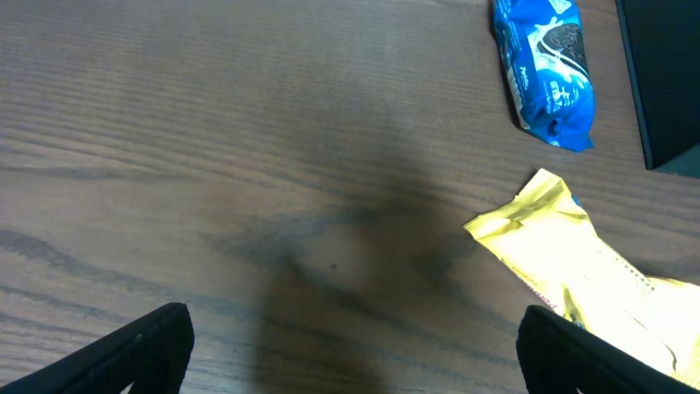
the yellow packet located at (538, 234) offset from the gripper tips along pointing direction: 9 centimeters
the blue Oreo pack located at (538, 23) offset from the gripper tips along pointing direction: 19 centimeters
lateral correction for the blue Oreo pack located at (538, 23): right
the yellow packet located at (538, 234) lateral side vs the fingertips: right
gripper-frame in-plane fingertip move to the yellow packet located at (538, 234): 10 centimeters right, 3 centimeters down
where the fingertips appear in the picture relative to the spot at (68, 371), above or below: above
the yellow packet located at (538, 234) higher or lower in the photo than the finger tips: higher
